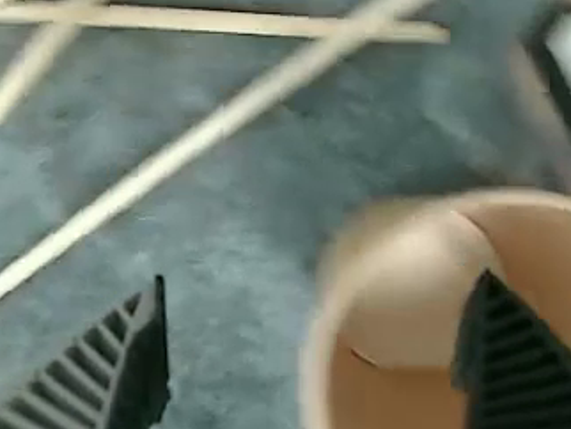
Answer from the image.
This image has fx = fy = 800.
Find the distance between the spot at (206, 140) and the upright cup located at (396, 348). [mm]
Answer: 78 millimeters
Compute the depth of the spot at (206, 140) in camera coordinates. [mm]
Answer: 215 millimeters
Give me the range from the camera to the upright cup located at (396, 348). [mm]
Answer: 228 millimeters
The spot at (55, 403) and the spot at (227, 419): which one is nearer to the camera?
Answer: The spot at (55, 403)
